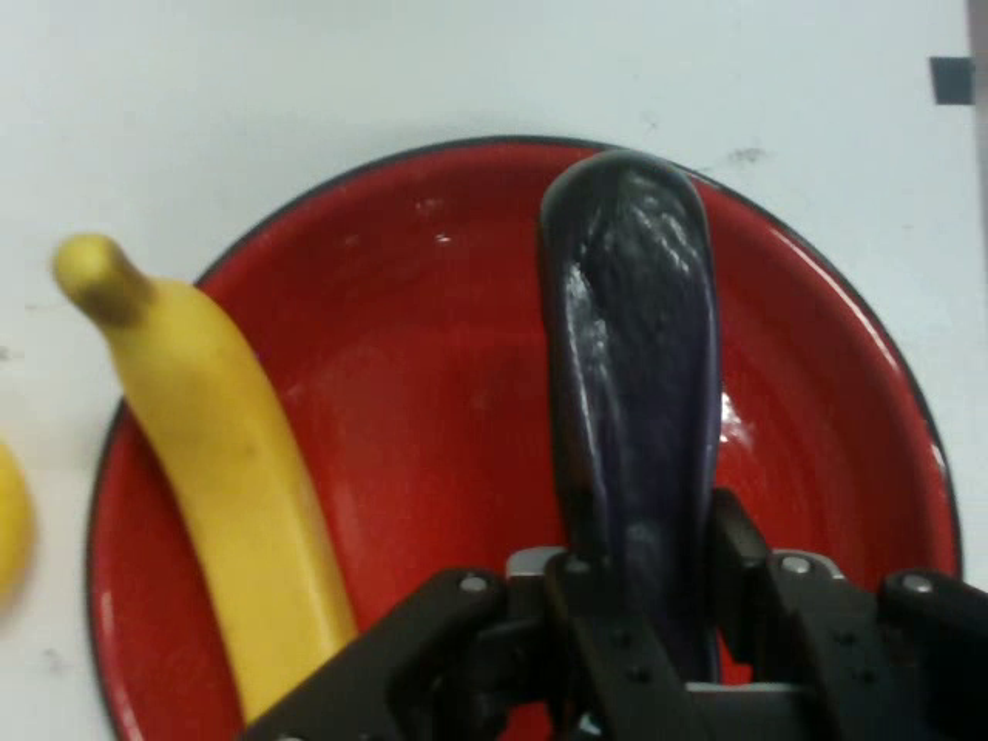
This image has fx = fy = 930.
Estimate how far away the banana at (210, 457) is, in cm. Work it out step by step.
Actual size ≈ 3.5 cm
Edge pixels: (167, 476), (289, 424)
Size in the image = √((289 - 167)² + (476 - 424)²) = 133 px
Distance = focal length × actual size / size in the image = 930 × 3.5 / 133 = 24.5 cm
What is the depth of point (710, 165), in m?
0.31
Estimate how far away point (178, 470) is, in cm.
25.4
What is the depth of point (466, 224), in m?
0.30
